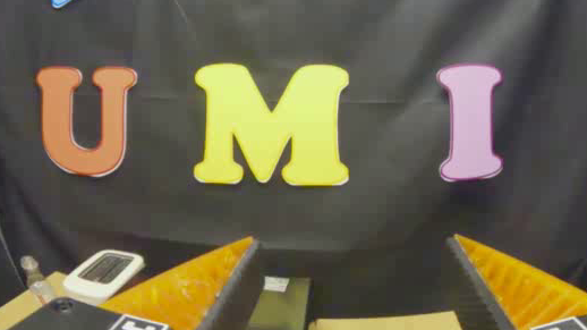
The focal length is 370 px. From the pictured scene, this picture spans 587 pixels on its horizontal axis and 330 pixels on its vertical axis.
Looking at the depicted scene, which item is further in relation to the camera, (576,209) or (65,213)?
(65,213)

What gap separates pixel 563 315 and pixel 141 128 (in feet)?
2.91

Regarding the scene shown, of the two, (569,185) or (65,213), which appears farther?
(65,213)

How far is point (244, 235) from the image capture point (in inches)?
33.36

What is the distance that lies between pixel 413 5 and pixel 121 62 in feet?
2.40

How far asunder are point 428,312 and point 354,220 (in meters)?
0.37

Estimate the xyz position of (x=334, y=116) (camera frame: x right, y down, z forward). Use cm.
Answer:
(9.1, -12.3, 79.8)

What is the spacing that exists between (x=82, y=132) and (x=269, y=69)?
52.9 centimetres

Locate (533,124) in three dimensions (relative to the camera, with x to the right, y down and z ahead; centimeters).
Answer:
(56.3, -9.1, 72.7)

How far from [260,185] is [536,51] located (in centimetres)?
75.3

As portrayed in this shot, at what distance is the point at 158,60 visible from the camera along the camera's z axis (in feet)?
2.65

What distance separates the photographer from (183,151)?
833mm

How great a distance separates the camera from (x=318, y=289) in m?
0.84

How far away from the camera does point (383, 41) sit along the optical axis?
0.76m

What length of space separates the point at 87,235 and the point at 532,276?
1.02 m

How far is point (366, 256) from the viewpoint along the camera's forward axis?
32.50 inches

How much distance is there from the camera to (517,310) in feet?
0.28

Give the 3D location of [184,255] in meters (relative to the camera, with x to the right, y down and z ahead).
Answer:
(-0.278, 0.267, 0.862)

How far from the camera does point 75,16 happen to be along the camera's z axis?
79.4 centimetres

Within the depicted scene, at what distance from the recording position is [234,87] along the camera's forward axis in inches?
31.87
